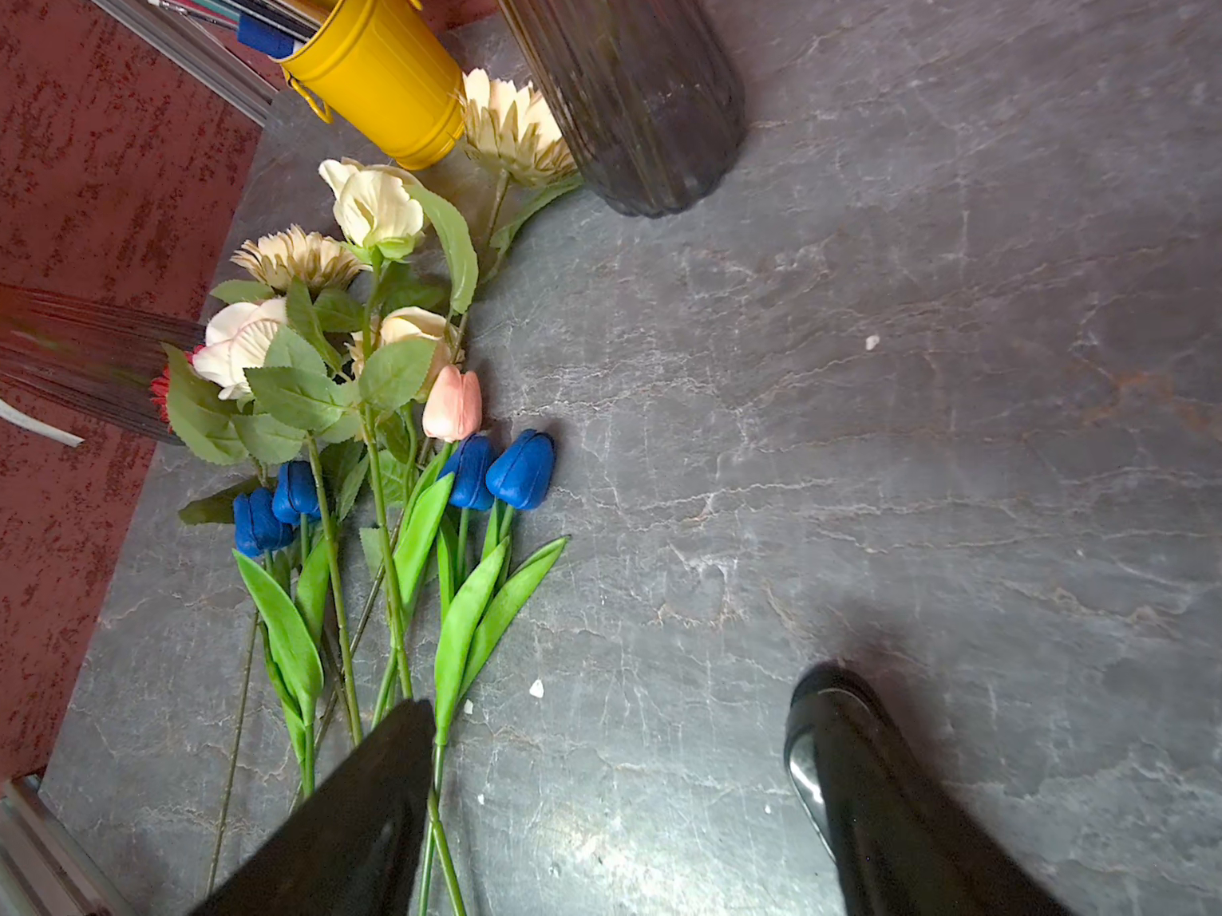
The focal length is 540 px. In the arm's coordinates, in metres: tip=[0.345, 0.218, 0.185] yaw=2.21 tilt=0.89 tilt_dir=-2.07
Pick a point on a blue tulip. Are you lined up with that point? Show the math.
Blue tulip: pixel (523, 468)
Where the gripper would land if it went straight down: (798, 667)
Offset right in the image ≈ -0.135 m
Offset up in the image ≈ 0.093 m
Image right, in the arm's axes = (cos(yaw), sin(yaw)) = (cos(2.21), sin(2.21)) = (-0.597, 0.803)
Image up, in the arm's axes = (-sin(yaw), cos(yaw)) = (-0.803, -0.597)
Move = offset right × image right + offset up × image up = -0.135 × (-0.597, 0.803) + 0.093 × (-0.803, -0.597) = (0.006, -0.164) m
New position = tip + move = (0.345, 0.218) + (0.006, -0.164) = (0.351, 0.054) m
Length of the move = √(0.006² + (-0.164)²) = 0.164 m
Lined up (within 0.02 m)? 0.164 ≥ 0.02, so no
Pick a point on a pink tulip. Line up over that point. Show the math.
Pink tulip: pixel (453, 408)
Where the gripper would land if it went straight down: (798, 667)
Offset right in the image ≈ -0.190 m
Offset up in the image ≈ 0.134 m
Image right, in the arm's axes = (cos(yaw), sin(yaw)) = (cos(2.21), sin(2.21)) = (-0.597, 0.803)
Image up, in the arm's axes = (-sin(yaw), cos(yaw)) = (-0.803, -0.597)
Move = offset right × image right + offset up × image up = -0.190 × (-0.597, 0.803) + 0.134 × (-0.803, -0.597) = (0.006, -0.233) m
New position = tip + move = (0.345, 0.218) + (0.006, -0.233) = (0.351, -0.015) m
Length of the move = √(0.006² + (-0.233)²) = 0.233 m
Already lined up (within 0.02 m)? 0.233 ≥ 0.02, so no
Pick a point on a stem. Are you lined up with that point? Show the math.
Stem: pixel (331, 531)
Where the gripper would land if it went straight down: (798, 667)
Offset right in the image ≈ -0.297 m
Offset up in the image ≈ 0.070 m
Image right, in the arm's axes = (cos(yaw), sin(yaw)) = (cos(2.21), sin(2.21)) = (-0.597, 0.803)
Image up, in the arm's axes = (-sin(yaw), cos(yaw)) = (-0.803, -0.597)
Move = offset right × image right + offset up × image up = -0.297 × (-0.597, 0.803) + 0.070 × (-0.803, -0.597) = (0.121, -0.280) m
New position = tip + move = (0.345, 0.218) + (0.121, -0.280) = (0.466, -0.062) m
Length of the move = √(0.121² + (-0.280)²) = 0.305 m
Lined up (within 0.02 m)? 0.305 ≥ 0.02, so no
